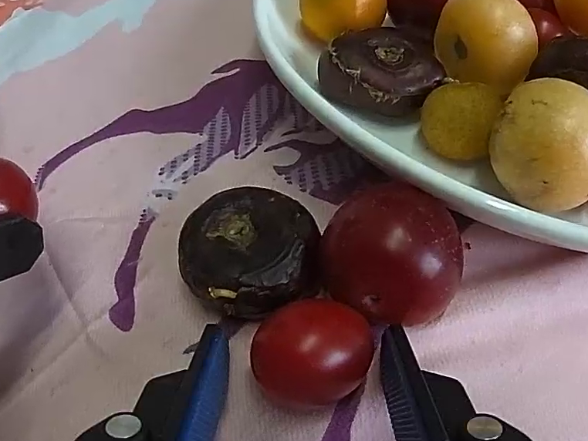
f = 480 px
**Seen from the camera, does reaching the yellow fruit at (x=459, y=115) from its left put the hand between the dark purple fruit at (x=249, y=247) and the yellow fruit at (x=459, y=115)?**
yes

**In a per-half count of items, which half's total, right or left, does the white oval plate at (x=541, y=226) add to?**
right

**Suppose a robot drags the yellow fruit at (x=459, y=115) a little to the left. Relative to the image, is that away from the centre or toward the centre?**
toward the centre

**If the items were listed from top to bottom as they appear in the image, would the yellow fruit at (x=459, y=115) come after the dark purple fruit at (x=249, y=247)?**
no

